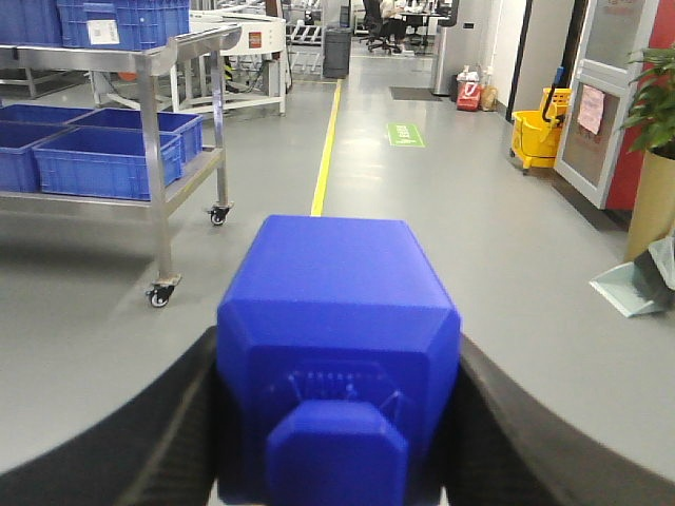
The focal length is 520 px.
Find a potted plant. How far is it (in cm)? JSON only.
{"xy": [652, 108], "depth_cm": 212.9}
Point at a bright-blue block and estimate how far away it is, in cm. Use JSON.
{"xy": [335, 311], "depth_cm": 10.2}
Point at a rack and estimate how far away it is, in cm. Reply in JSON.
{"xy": [149, 63], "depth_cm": 156.4}
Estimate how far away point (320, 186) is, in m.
3.115
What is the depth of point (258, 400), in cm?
9.5
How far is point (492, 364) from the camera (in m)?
0.110
